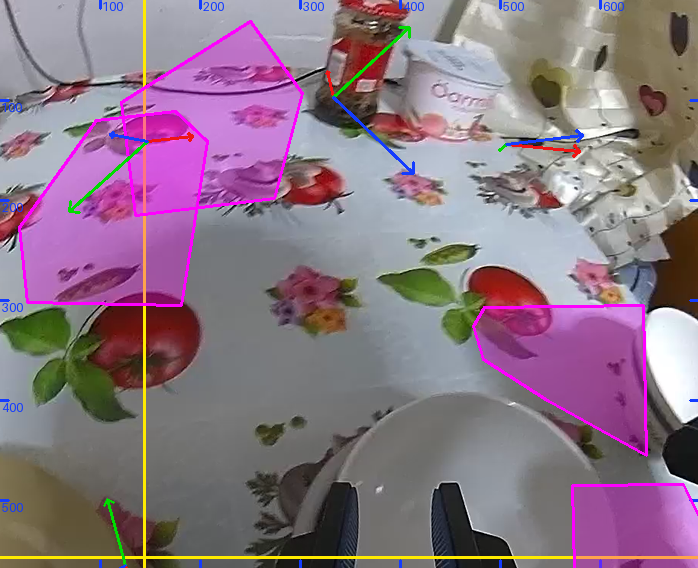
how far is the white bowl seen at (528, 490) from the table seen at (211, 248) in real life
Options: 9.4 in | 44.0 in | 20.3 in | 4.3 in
9.4 in
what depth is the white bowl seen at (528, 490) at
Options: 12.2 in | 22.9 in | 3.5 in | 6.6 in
6.6 in
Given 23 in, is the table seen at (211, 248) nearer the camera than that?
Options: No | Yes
Yes
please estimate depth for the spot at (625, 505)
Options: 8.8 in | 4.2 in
8.8 in
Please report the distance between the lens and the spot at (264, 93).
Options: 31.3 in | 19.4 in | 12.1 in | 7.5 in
19.4 in
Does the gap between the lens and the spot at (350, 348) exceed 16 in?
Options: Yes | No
No
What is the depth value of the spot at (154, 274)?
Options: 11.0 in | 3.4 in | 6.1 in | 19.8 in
11.0 in
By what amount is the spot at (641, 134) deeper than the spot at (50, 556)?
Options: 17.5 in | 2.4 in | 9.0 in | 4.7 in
17.5 in
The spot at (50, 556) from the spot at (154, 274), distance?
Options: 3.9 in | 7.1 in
7.1 in
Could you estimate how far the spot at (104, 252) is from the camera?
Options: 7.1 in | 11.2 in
11.2 in
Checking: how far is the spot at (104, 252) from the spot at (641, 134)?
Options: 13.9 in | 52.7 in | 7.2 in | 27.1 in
27.1 in
